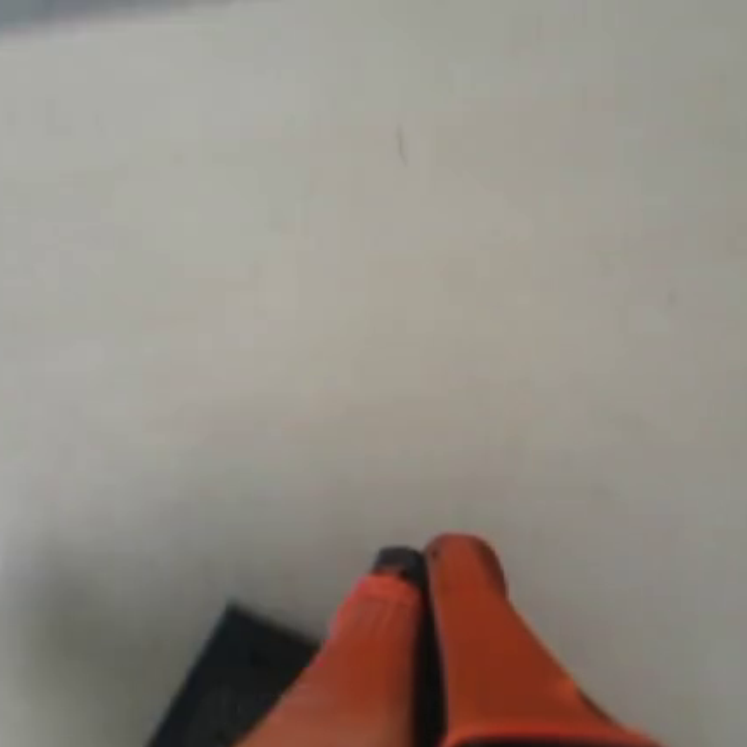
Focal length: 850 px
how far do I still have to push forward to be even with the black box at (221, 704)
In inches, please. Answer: About 6.0 inches.
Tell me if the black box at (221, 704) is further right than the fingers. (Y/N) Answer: N
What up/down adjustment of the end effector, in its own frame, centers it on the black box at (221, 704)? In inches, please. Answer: 5.7 inches down.
